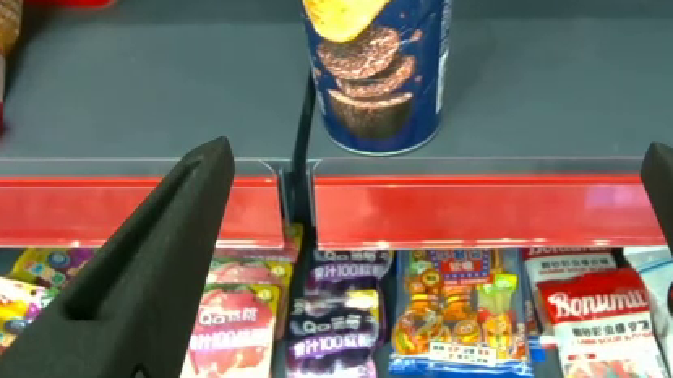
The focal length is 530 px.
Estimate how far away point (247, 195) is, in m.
0.277
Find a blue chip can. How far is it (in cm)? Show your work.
Location: (368, 13)
Edges: (304, 17), (450, 17)
Apparent span = 450 − 304 = 146 px
True span ≈ 6.5 cm
Distance from the camera = focal length × true span ÷ apparent span = 530 × 6.5 ÷ 146 = 23.6 cm
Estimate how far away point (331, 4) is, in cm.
22.2
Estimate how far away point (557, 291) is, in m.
0.643
